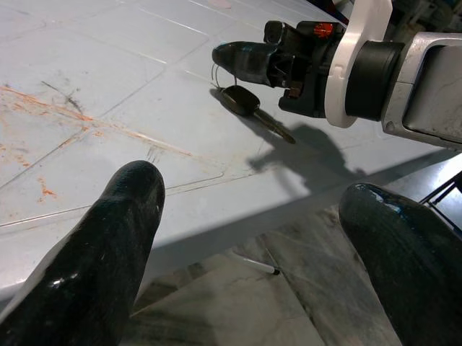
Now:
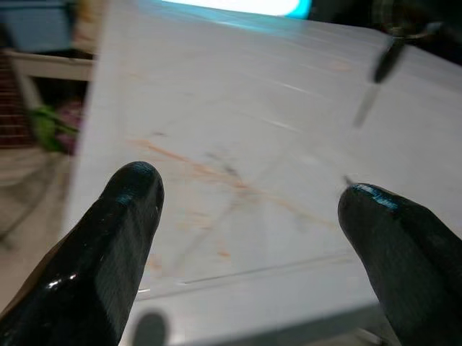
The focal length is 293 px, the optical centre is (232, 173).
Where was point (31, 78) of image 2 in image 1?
out of view
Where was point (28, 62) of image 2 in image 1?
out of view
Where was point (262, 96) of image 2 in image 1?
[124, 25]
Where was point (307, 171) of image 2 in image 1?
[165, 103]
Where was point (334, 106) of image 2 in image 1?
[206, 40]
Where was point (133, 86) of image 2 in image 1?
out of view
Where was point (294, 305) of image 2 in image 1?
hidden
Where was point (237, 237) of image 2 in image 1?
[71, 171]
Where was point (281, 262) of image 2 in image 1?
hidden
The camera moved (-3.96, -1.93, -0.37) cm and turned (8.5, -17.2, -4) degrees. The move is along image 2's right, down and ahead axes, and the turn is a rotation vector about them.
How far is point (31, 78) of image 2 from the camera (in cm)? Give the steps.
Match in image 1: out of view, so can't triangulate
Depth by eye ≈ 99.3 cm
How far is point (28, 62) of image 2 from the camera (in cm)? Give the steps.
Match in image 1: out of view, so can't triangulate
Depth by eye ≈ 94.9 cm
